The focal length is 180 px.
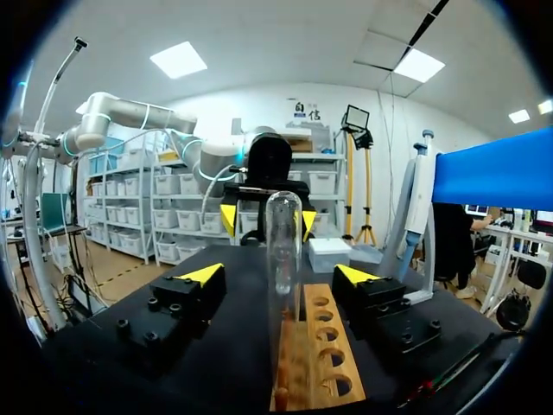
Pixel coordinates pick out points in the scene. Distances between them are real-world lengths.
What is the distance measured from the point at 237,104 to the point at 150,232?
88.82 inches

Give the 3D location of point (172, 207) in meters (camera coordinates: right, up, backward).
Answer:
(-1.578, -0.088, -2.347)

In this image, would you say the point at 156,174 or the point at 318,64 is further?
the point at 156,174

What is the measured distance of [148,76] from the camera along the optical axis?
5.274ft

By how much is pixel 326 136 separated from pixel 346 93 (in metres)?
0.815

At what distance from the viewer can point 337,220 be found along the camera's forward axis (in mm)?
2190

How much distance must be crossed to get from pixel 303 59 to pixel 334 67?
1.445 feet

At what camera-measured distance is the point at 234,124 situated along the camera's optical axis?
1.819 metres

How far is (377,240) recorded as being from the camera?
2.251m

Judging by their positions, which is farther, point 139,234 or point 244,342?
point 139,234

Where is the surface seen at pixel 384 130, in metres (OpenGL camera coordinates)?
(1.539, 1.040, -2.213)

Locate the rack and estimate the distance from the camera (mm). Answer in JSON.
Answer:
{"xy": [327, 350], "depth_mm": 108}

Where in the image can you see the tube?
(282, 251)

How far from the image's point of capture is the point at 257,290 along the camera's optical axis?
1.192 ft

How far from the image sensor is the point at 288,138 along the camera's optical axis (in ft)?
6.699

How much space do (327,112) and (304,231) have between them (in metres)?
2.493

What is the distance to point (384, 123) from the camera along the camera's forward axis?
2212mm

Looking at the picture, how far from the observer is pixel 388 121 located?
2206 mm

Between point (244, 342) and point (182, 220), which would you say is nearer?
point (244, 342)
